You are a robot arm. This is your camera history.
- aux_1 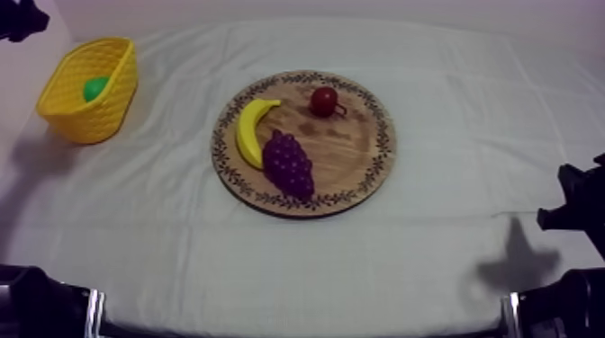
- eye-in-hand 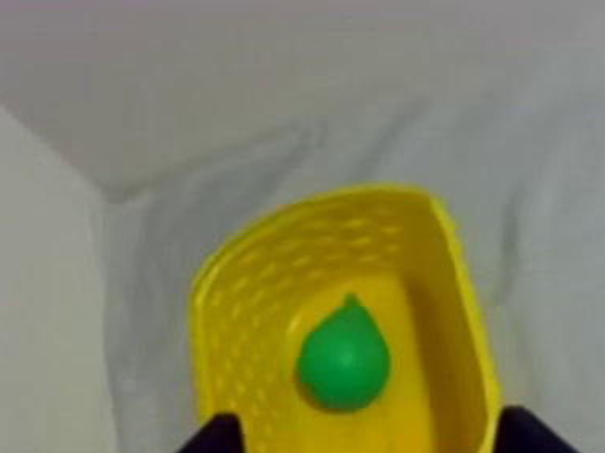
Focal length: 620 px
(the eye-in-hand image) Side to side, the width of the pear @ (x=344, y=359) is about 6.7 centimeters.
